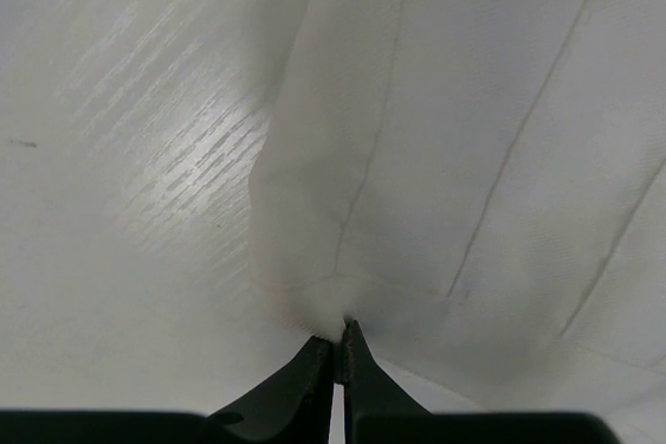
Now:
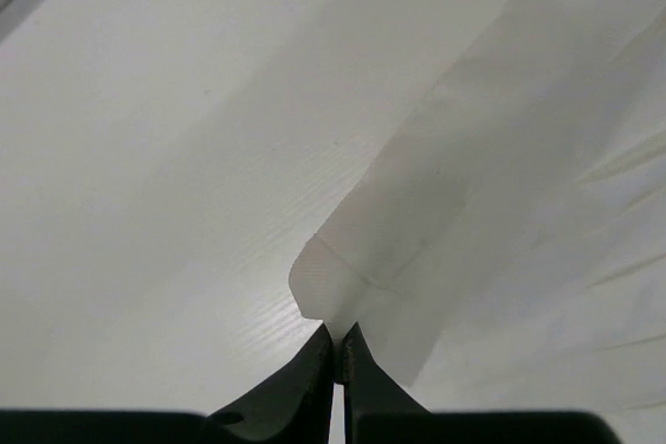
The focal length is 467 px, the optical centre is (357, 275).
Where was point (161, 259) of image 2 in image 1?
out of view
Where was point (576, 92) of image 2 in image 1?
out of view
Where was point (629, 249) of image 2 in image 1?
out of view
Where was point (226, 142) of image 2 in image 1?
out of view
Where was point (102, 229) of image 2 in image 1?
out of view
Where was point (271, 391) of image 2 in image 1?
on the gripper
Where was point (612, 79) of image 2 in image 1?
out of view
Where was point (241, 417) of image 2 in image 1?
on the gripper
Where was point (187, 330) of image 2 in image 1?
out of view
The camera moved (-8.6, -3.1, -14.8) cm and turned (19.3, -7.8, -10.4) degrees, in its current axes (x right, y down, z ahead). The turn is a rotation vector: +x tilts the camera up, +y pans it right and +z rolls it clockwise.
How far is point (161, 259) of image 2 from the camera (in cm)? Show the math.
Match in image 1: out of view, so can't triangulate
Estimated depth ≈ 30.4 cm
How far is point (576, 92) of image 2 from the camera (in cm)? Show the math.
Match in image 1: out of view, so can't triangulate
Estimated depth ≈ 23.7 cm
